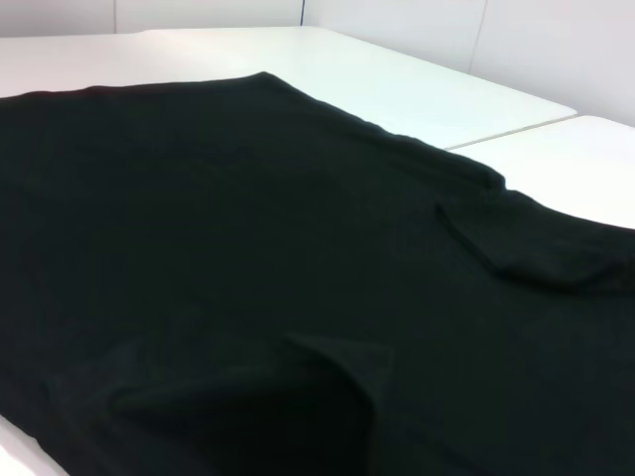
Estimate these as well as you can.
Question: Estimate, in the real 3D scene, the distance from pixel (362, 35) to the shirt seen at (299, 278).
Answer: ~886 millimeters

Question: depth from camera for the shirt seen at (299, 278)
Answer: ~392 millimeters

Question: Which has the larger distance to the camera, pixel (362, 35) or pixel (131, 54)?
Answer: pixel (362, 35)

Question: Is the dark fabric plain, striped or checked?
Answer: Plain

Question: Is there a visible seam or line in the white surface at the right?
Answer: Yes, a thin line runs across the white surface there.

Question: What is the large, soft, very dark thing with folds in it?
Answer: A piece of dark cloth

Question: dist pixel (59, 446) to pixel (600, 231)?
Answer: ~444 millimeters

